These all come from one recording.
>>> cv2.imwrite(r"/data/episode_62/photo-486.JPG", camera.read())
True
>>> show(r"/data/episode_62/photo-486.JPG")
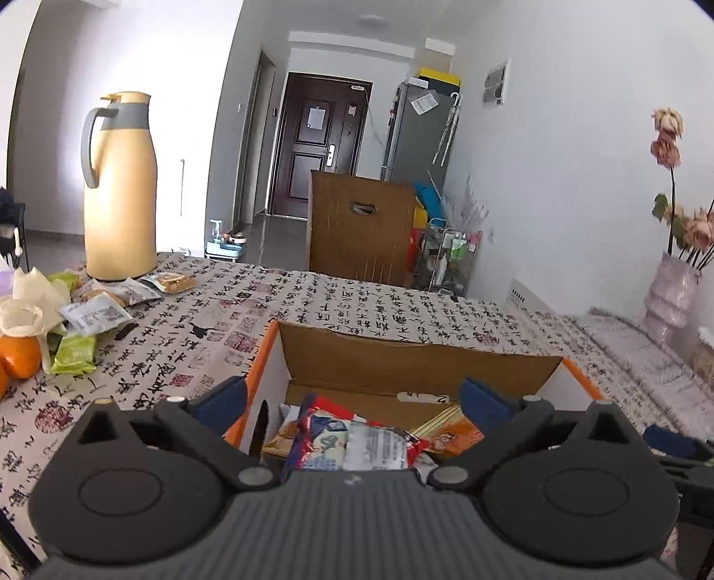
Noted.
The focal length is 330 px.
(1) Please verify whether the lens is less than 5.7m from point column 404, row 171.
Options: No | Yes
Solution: Yes
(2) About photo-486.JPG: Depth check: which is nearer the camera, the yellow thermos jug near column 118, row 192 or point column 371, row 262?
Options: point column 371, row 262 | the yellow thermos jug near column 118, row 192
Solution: the yellow thermos jug near column 118, row 192
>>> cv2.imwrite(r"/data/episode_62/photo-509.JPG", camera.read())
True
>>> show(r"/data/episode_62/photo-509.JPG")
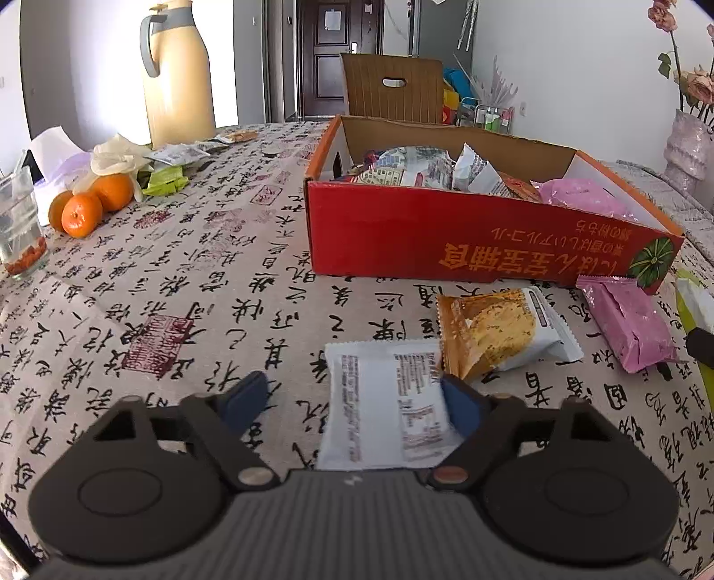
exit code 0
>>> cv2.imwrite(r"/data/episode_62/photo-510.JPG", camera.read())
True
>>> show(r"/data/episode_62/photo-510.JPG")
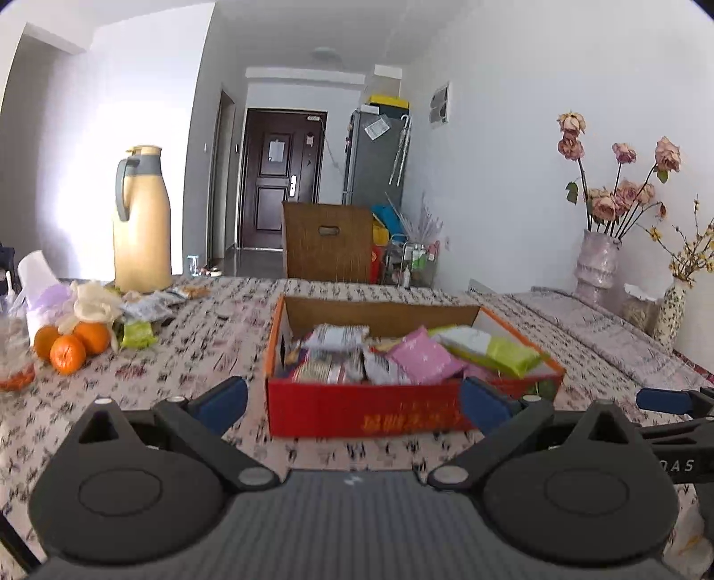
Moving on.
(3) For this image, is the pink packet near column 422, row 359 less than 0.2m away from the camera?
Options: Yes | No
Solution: No
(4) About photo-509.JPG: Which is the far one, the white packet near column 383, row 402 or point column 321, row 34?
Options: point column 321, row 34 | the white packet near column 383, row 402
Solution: point column 321, row 34
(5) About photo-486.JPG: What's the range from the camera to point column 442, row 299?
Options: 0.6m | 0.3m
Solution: 0.6m
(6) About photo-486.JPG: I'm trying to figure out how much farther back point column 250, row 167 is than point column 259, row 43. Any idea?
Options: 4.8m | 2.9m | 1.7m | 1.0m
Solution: 1.0m
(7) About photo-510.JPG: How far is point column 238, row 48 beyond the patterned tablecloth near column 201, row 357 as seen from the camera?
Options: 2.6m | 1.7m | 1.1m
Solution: 2.6m
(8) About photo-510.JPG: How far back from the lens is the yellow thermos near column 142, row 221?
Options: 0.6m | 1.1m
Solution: 0.6m
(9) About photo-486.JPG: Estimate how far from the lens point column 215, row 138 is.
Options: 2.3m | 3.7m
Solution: 2.3m
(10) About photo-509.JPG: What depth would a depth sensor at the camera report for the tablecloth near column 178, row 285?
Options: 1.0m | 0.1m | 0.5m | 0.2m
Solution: 0.2m
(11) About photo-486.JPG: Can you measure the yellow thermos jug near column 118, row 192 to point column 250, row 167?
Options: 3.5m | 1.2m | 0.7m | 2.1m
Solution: 3.5m
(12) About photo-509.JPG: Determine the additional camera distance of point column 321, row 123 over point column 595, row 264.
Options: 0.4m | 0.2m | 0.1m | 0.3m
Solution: 0.4m
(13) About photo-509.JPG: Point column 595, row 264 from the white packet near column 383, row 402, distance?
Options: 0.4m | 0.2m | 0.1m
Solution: 0.2m
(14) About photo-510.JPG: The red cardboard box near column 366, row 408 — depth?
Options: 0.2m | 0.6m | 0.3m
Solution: 0.3m
